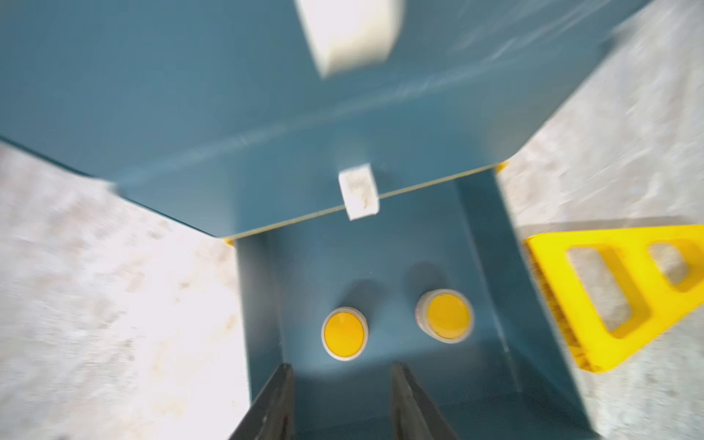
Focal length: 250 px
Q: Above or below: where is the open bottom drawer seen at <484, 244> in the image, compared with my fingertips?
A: above
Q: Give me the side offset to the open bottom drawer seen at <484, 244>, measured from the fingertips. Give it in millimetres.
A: right 112 mm
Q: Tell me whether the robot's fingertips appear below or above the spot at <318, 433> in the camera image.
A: above
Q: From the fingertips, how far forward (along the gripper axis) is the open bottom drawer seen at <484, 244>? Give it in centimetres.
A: 10.8 cm
